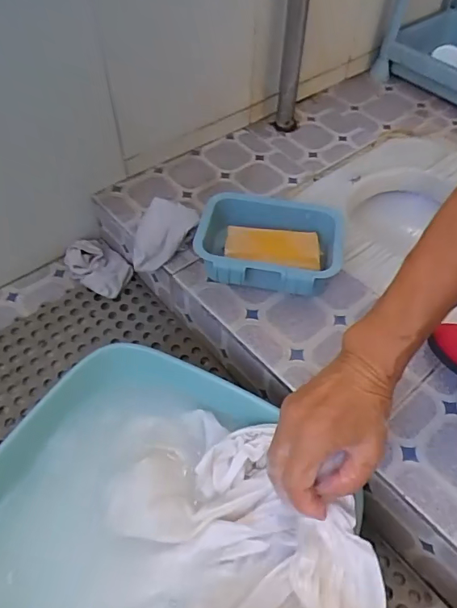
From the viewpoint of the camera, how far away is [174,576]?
398 mm

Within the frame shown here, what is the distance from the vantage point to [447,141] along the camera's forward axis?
30.93 inches

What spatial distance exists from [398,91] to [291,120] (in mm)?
228

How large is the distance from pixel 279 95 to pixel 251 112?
55mm

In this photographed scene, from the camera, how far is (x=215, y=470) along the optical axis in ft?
1.46

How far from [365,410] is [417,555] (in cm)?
23.2

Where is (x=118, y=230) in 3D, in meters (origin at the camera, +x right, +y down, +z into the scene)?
(-0.156, -0.105, 0.647)

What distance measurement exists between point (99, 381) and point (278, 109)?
1.825ft

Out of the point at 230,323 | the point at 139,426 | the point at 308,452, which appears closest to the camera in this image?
the point at 308,452

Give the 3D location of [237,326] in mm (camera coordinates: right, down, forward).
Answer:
(11, 27, 534)

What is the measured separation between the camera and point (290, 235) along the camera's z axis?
0.59m

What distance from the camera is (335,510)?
0.37 m

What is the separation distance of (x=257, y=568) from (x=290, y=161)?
1.895 feet

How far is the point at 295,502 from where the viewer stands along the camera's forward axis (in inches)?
13.97

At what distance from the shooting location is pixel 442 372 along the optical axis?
50.2 centimetres

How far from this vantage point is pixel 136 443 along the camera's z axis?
0.47 metres

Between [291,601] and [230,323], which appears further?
[230,323]

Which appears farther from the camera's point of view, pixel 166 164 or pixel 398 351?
pixel 166 164

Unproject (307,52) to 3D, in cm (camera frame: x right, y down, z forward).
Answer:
(17.7, -56.6, 102.3)

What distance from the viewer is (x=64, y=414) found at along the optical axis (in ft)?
1.50

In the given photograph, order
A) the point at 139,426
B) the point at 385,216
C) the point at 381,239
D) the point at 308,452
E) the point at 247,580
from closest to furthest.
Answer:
the point at 308,452
the point at 247,580
the point at 139,426
the point at 381,239
the point at 385,216

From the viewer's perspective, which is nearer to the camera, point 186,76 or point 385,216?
point 186,76

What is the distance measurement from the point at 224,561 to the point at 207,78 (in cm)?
63.0
